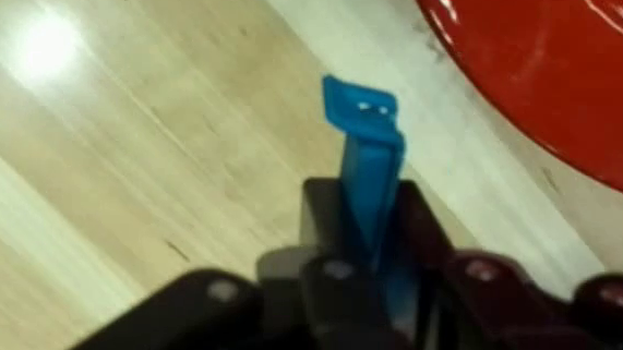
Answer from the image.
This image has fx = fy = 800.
Prompt: Need the farther of the blue clip @ (372,165) and the red plate @ (613,8) from the camera. Use a full sentence.
Response: Between the blue clip @ (372,165) and the red plate @ (613,8), the greater distance from the camera belongs to the red plate.

Prompt: So how far is the blue clip @ (372,165) from the red plate @ (613,8) (inches)? Use a full sentence.
Response: As the crow flies, the blue clip @ (372,165) to the red plate @ (613,8) is 4.2 inches.

Prompt: depth of the surface at (206,164)
Measure in inches. Use a full sentence.
Response: The surface at (206,164) sits 10.4 inches from the camera.

Prompt: The surface at (35,165): less than 23 inches from camera?
Response: Yes.

Prompt: What's the z-distance of the surface at (463,338) from the camera (inches)? Use a full sentence.
Response: From where the picture was taken, the surface at (463,338) is about 4.8 inches away.

